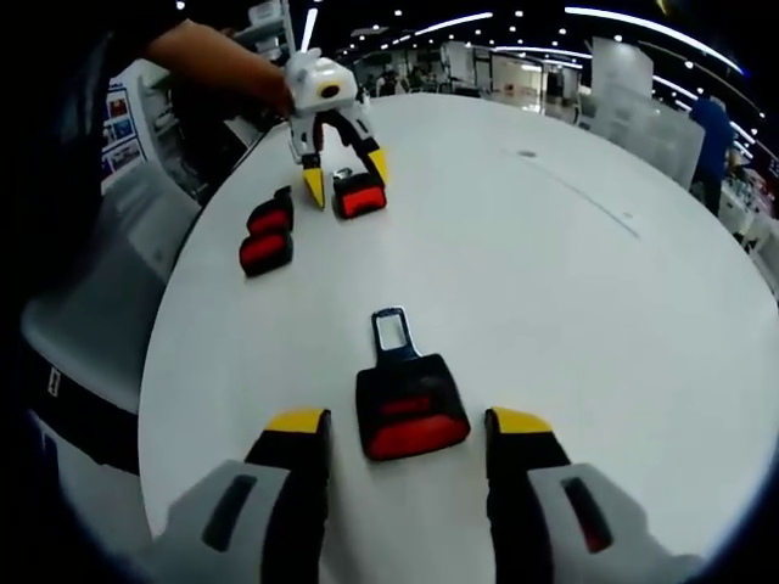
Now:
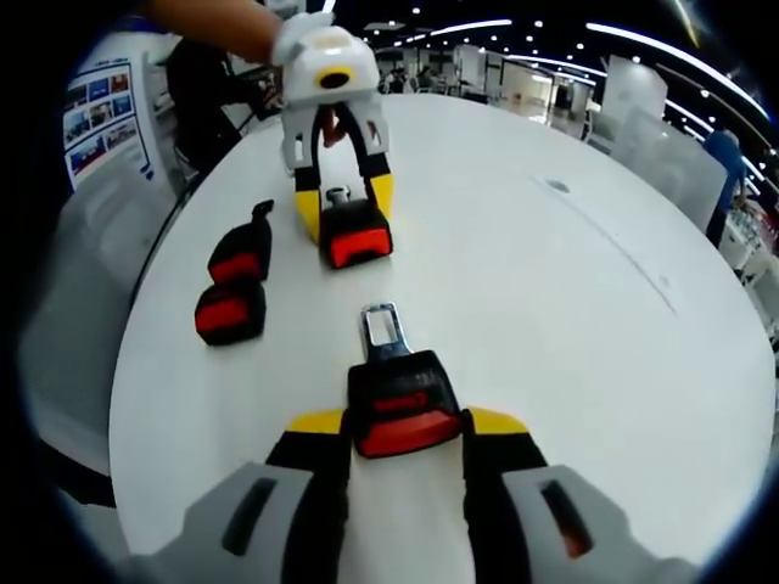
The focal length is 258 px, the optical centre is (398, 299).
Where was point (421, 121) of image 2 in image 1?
[411, 117]
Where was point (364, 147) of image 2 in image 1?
[358, 135]
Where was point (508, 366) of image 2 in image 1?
[476, 262]
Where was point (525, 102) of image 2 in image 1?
[517, 93]
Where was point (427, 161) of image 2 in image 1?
[415, 146]
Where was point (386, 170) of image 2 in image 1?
[376, 147]
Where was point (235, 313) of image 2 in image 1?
[273, 243]
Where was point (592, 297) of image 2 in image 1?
[551, 222]
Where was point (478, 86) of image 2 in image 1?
[469, 81]
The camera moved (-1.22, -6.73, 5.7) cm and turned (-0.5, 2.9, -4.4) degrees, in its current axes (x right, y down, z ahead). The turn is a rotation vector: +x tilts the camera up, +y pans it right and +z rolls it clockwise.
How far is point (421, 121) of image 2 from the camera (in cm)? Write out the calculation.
Match in image 1: (411, 117)
Lens distortion: too large to triangulate
Depth ≈ 57.3 cm
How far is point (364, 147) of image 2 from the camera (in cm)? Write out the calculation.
Match in image 1: (358, 135)
Lens distortion: too large to triangulate
Depth ≈ 19.3 cm
